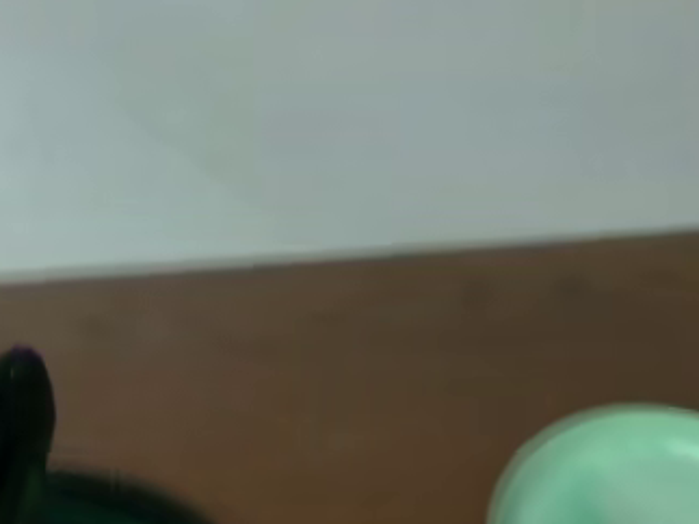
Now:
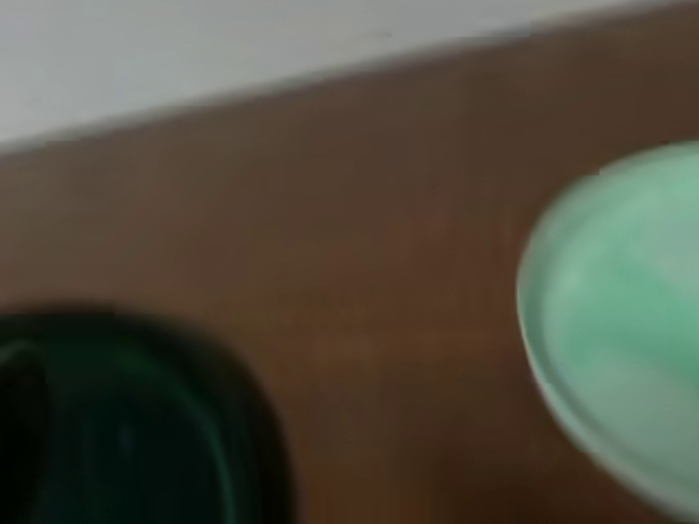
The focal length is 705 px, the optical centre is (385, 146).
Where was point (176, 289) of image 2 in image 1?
[178, 460]
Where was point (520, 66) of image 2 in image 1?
[503, 279]
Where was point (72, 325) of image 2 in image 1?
[83, 487]
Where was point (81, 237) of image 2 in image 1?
[90, 387]
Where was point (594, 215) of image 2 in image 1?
[555, 458]
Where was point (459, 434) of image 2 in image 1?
out of view
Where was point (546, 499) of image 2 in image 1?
out of view
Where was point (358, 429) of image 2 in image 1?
out of view
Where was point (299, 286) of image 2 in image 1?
[292, 478]
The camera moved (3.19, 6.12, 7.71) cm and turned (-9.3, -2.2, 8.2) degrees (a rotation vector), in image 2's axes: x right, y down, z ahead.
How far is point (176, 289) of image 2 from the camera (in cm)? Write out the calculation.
Same point in image 1: (178, 460)
Lens distortion: small
Without the rotation = (178, 460) rotated by (9.3, 2.2, -8.2) degrees = (254, 351)
Disparity in x = 254 − 176 = 78 px
Pixels from centre = 254 − 385 = -131 px
Depth = (focal length × move right − pixels from centre × move ahead) ÷ disparity = (705 × 3.19 − (-131) × 7.71) ÷ 78 = (2248.95 − (-1010.01)) ÷ 78 = 3258.96 ÷ 78 = 41.8 cm
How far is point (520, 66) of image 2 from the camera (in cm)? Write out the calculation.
Same point in image 1: (503, 279)
Lens distortion: small
Without the rotation = (503, 279) rotated by (9.3, 2.2, -8.2) degrees = (539, 144)
Disparity in y = 144 − 66 = 78 px
Pixels from centre = 144 − 146 = -2 px
Depth = (focal length × move down − pixels from centre × move ahead) ÷ disparity = (705 × 6.12 − (-2) × 7.71) ÷ 78 = (4314.6 − (-15.42)) ÷ 78 = 4330.02 ÷ 78 = 55.5 cm
